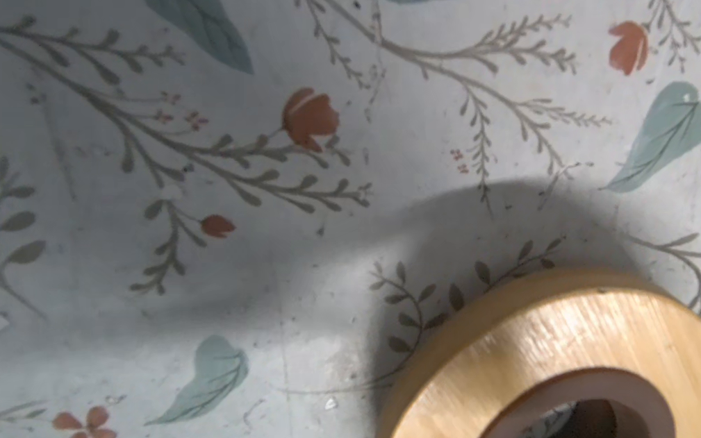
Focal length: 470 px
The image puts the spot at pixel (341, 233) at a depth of 116 millimetres.
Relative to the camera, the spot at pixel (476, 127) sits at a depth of 109 millimetres.
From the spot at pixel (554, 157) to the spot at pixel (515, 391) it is 55 millimetres.
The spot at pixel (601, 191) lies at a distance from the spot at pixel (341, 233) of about 69 millimetres.
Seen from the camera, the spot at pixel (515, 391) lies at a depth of 101 millimetres.
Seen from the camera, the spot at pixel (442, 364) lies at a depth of 98 millimetres.
